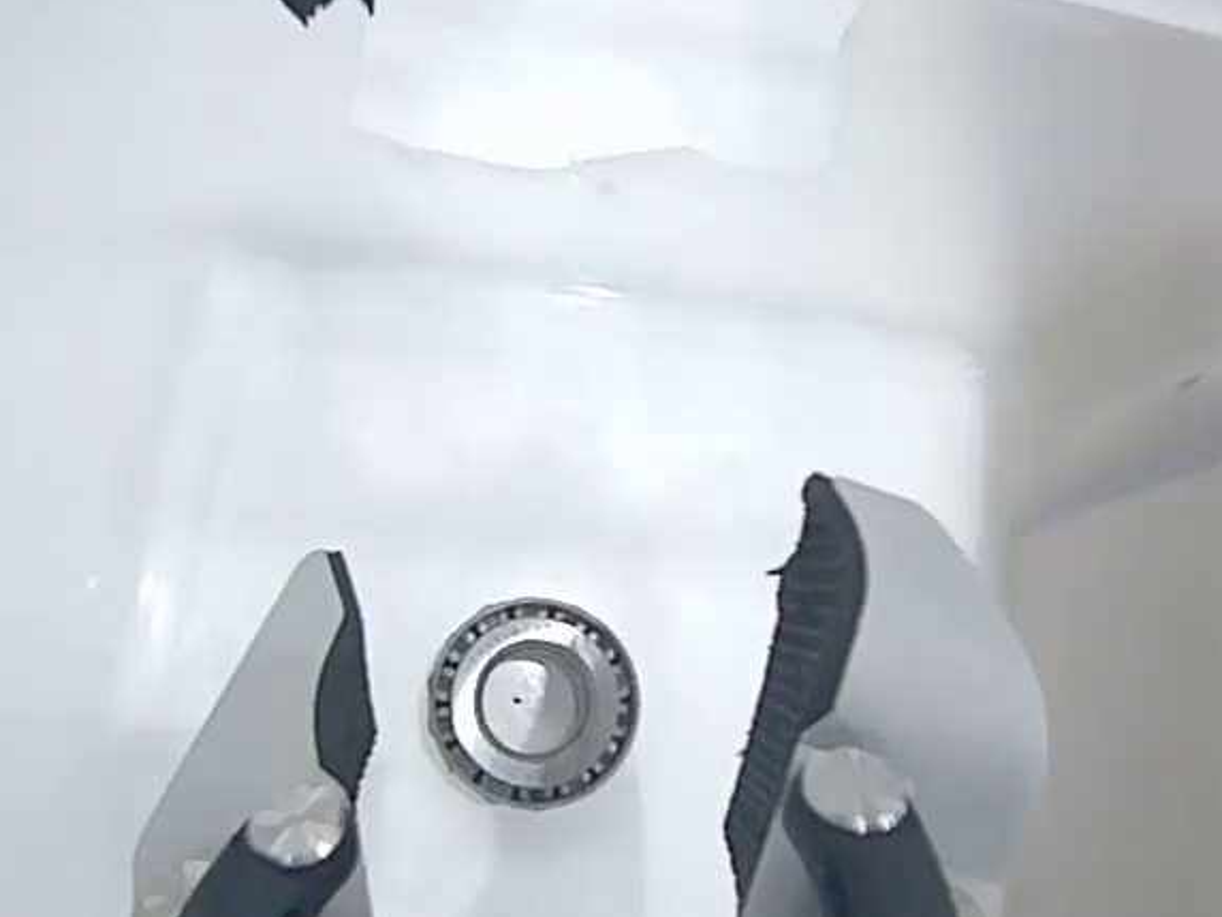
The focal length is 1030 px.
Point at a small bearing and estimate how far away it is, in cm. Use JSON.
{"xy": [528, 700], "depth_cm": 19.3}
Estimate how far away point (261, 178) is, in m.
0.195
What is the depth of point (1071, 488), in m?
0.192
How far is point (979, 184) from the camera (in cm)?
17.1
